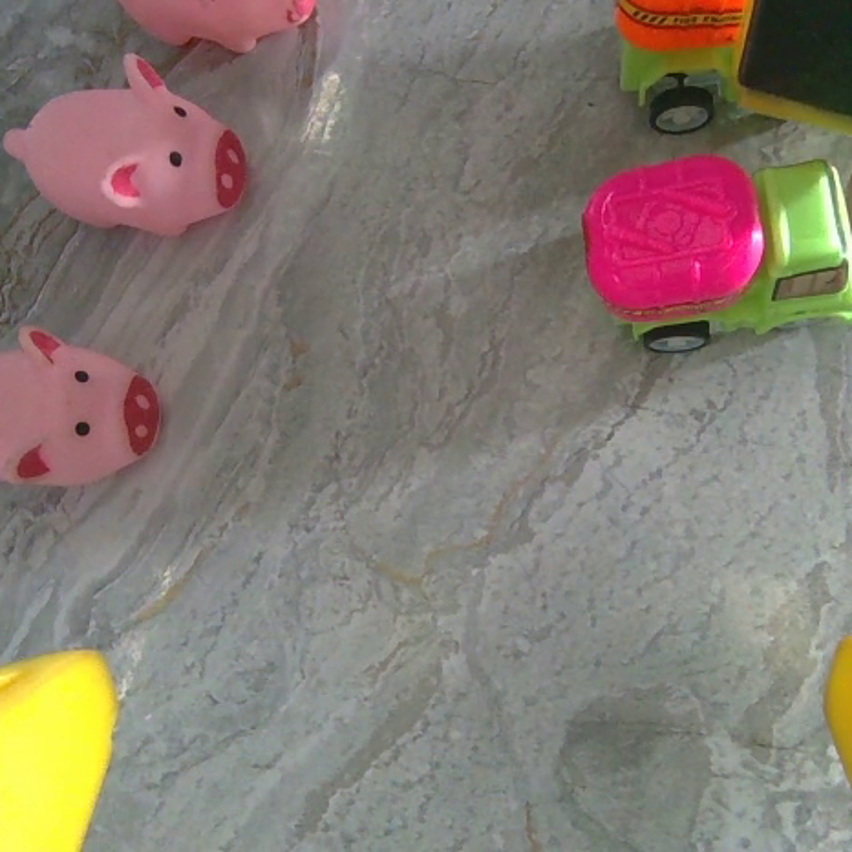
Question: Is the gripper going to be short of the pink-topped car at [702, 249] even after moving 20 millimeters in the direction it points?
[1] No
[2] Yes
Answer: [2] Yes

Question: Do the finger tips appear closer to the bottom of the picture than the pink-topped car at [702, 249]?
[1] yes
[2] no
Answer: [1] yes

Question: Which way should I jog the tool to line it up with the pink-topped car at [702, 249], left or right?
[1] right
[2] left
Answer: [1] right

